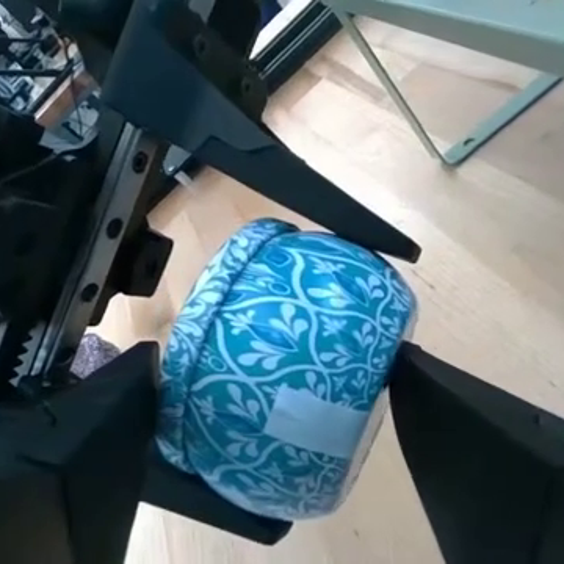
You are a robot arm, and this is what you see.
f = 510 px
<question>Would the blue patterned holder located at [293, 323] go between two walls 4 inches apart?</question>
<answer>Yes</answer>
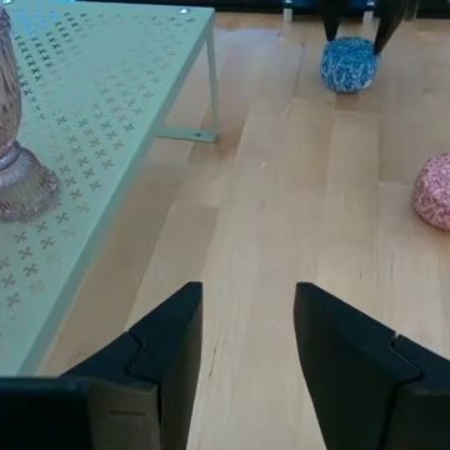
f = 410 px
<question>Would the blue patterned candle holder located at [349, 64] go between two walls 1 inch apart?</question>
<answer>No</answer>
